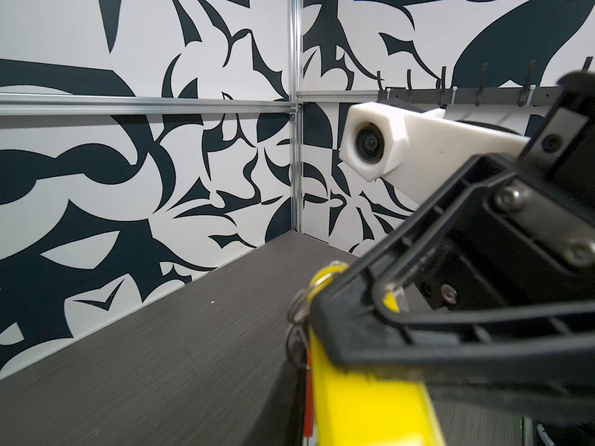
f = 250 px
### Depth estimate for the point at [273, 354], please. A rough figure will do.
around 489 mm

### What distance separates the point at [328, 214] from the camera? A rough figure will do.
around 898 mm

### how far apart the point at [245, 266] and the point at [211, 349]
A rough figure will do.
around 275 mm

